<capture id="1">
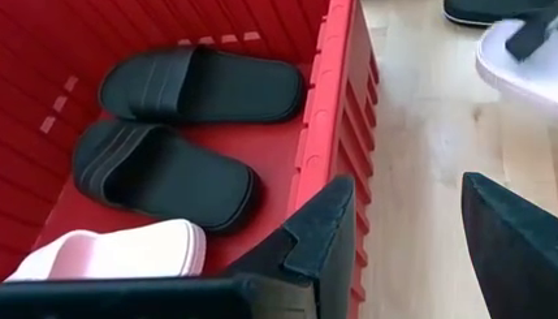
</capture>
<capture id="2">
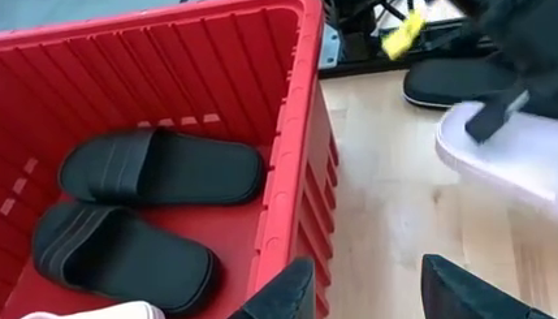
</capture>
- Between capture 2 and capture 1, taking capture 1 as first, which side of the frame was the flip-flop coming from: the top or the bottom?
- The top
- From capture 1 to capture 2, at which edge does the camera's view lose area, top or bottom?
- Bottom
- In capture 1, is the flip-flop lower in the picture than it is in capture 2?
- No
